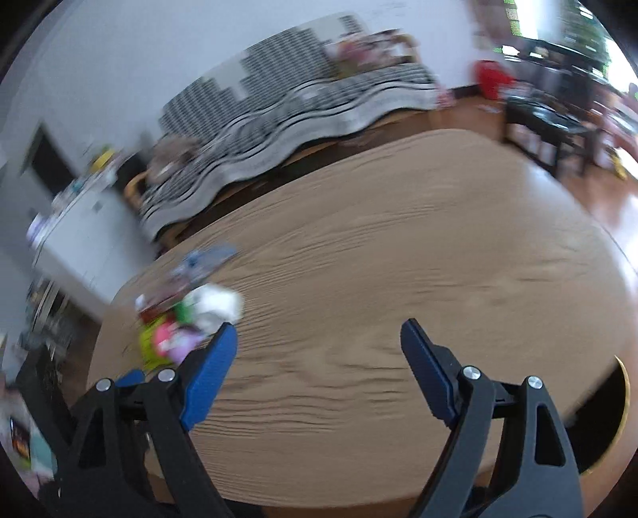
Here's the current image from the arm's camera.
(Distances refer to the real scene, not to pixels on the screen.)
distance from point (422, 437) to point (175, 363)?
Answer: roughly 13.7 in
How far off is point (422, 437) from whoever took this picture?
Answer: roughly 6.0 in
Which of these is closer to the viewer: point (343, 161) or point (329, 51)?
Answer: point (343, 161)
